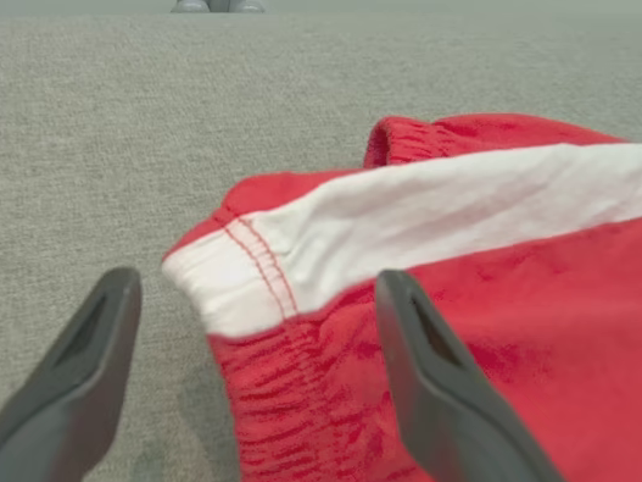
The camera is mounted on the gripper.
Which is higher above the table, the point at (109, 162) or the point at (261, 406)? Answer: the point at (261, 406)
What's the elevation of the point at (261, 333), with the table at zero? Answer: about 5.6 cm
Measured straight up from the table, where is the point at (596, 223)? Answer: about 3.5 cm
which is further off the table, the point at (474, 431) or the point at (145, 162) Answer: the point at (474, 431)
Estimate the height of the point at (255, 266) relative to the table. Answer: about 6.1 cm
